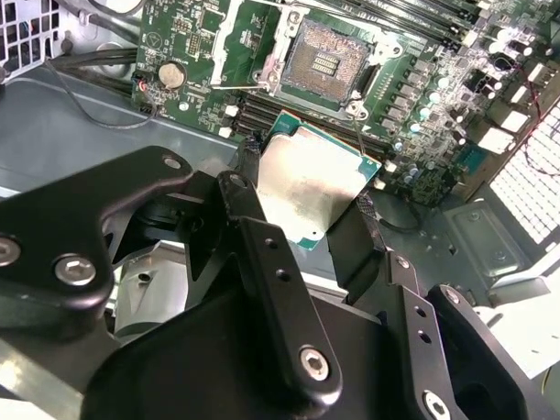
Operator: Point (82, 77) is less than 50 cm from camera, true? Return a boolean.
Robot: true
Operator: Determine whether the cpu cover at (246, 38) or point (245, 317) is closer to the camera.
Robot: Point (245, 317), by the look of it.
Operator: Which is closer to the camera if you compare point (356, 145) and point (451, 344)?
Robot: Looks like point (451, 344).
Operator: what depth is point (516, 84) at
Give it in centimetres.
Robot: It's about 28.2 cm away.
